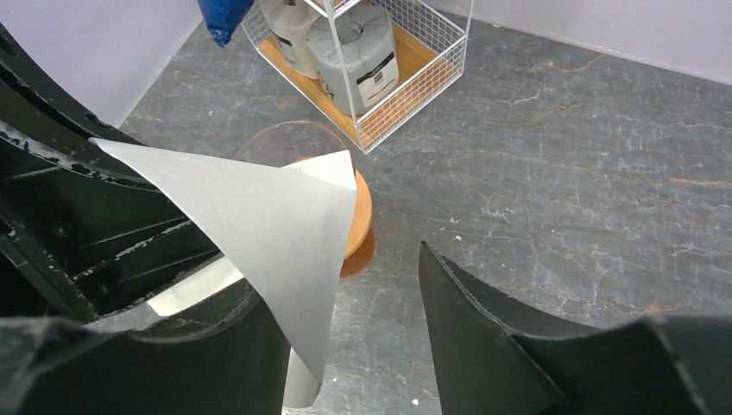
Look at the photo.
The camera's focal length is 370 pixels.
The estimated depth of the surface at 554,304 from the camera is 44.0cm.
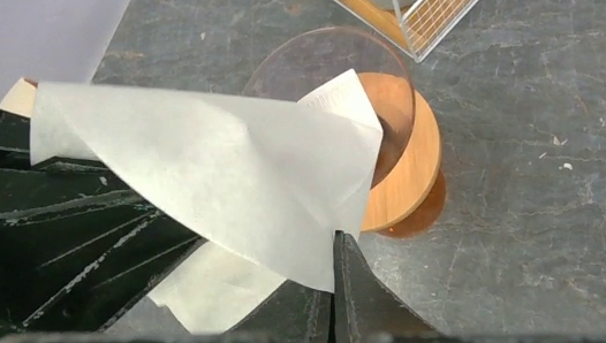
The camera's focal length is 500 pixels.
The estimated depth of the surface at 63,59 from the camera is 73.3cm.
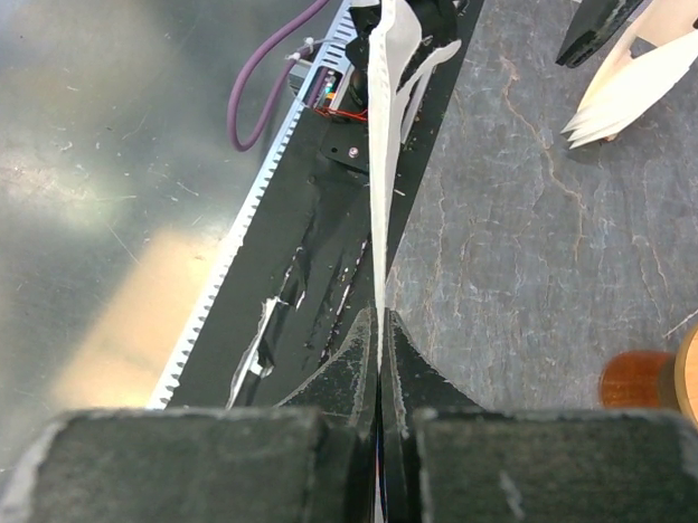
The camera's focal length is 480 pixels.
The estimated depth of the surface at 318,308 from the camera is 46.3cm.
